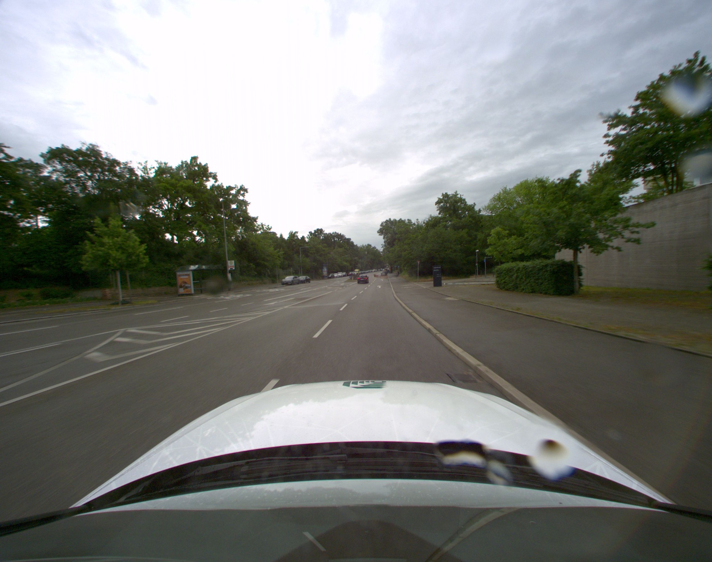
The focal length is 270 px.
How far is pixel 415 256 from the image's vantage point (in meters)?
45.7

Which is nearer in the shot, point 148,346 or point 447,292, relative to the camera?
point 148,346

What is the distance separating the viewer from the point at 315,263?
72275 mm

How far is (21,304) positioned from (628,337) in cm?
2951

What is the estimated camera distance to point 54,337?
760cm

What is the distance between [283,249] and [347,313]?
187 feet

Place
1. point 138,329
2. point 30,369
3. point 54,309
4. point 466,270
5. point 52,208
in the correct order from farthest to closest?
point 466,270, point 52,208, point 54,309, point 138,329, point 30,369

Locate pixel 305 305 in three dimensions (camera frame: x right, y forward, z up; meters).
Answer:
(-3.15, 15.05, -1.48)

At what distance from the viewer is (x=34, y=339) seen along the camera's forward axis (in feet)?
24.4

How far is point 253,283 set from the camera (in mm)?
45162

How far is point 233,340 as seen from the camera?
6.73 meters

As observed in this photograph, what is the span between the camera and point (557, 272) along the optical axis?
13.1 meters

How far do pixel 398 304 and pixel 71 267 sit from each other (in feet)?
89.4

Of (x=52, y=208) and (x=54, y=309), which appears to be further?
(x=52, y=208)

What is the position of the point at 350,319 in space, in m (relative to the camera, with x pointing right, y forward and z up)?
(-0.39, 10.04, -1.50)

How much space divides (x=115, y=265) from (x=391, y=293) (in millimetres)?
19147

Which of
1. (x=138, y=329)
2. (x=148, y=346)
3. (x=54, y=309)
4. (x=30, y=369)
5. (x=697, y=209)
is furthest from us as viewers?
(x=54, y=309)

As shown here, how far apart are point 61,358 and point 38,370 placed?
2.47 ft

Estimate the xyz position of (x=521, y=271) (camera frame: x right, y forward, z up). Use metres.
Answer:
(9.75, 16.20, 0.46)

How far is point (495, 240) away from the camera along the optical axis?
65.8 feet

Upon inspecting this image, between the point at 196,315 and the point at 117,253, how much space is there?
344 inches

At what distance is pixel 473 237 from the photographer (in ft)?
150

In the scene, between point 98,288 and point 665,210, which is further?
point 98,288
